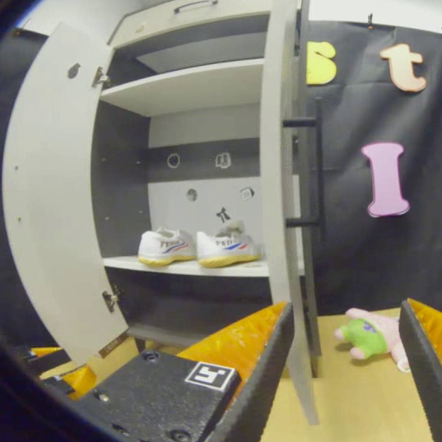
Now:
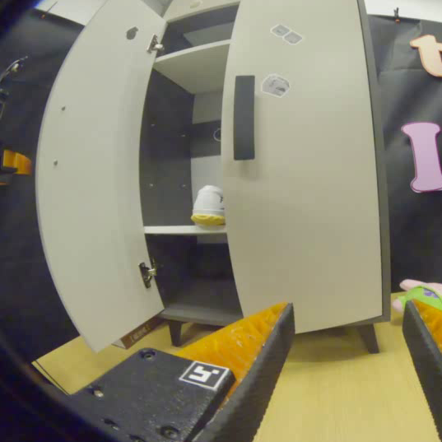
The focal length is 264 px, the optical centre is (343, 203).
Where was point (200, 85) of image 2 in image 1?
[154, 108]
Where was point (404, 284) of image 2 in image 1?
[350, 312]
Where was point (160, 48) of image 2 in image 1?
[106, 81]
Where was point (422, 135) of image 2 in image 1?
[383, 156]
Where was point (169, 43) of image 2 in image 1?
[117, 71]
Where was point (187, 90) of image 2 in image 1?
[140, 114]
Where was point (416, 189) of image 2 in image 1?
[373, 214]
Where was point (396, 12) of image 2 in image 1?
[370, 18]
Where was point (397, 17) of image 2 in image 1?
[371, 24]
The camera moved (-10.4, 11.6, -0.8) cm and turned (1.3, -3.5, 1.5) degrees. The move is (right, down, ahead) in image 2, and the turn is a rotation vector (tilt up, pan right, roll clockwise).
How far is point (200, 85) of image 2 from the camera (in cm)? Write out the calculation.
Same point in image 1: (154, 108)
Lens distortion: too large to triangulate
Depth ≈ 63.2 cm
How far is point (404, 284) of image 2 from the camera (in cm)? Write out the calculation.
Same point in image 1: (350, 312)
Lens distortion: too large to triangulate
Depth ≈ 73.6 cm
